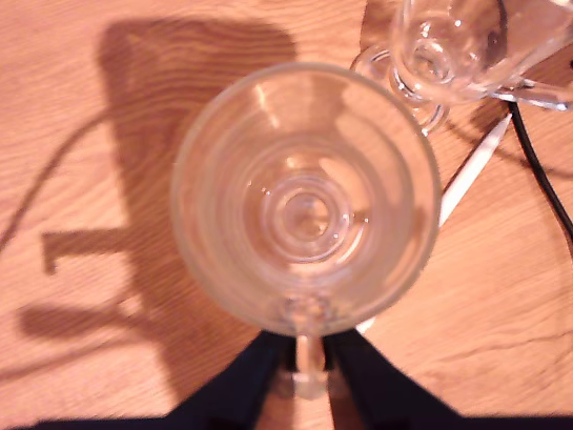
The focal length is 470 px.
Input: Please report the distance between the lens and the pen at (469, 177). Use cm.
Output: That's 24.8 cm.
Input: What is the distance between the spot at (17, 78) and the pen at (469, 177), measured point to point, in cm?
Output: I'd say 22.9 cm.
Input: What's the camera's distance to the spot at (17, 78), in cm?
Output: 23.3 cm.
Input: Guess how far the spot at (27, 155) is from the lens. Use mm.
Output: It's 231 mm away.
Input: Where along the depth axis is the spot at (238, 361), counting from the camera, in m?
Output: About 0.100 m.
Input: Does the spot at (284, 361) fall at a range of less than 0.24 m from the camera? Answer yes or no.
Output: yes
